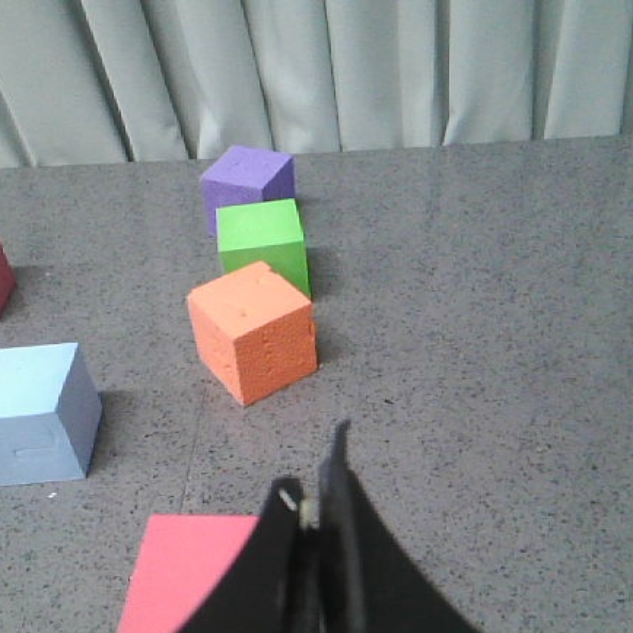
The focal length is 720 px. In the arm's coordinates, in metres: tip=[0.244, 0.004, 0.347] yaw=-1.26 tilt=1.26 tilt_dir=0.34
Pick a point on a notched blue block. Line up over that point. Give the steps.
Notched blue block: pixel (24, 419)
Going straight down, the gripper lands: below the picture
Error right in the picture ≈ -0.180 m
Error up in the picture ≈ 0.213 m
Picture right, in the arm's axes = (cos(yaw), sin(yaw)) = (cos(-1.26), sin(-1.26)) = (0.306, -0.952)
Picture up, in the arm's axes = (-sin(yaw), cos(yaw)) = (0.952, 0.306)
Move = error right · picture right + error up · picture up = -0.180 · (0.306, -0.952) + 0.213 · (0.952, 0.306) = (0.148, 0.237) m
Goal = tip + move = (0.244, 0.004) + (0.148, 0.237) = (0.392, 0.241) m
Distance to move = √(0.148² + 0.237²) = 0.279 m
Lined up before moving (within 0.02 m)? 0.279 ≥ 0.02, so no
